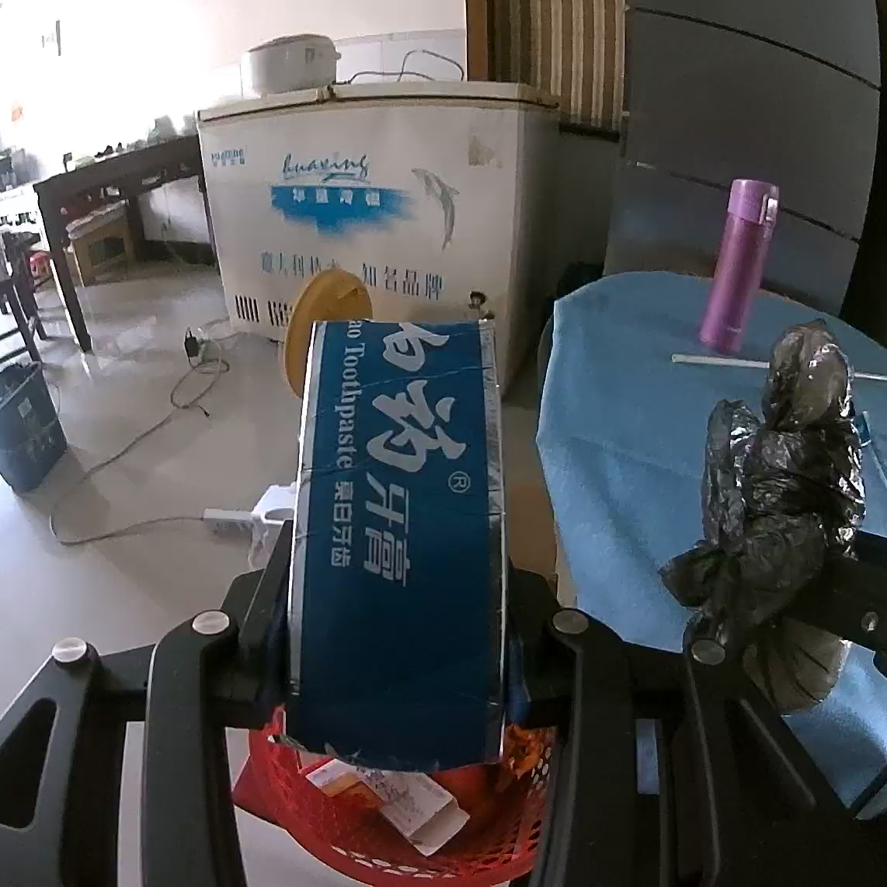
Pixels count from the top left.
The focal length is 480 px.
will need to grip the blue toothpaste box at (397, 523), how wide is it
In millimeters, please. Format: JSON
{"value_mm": 39}

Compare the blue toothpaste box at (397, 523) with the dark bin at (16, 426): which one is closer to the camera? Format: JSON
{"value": "blue toothpaste box"}

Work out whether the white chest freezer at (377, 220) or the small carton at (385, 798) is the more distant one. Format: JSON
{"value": "white chest freezer"}

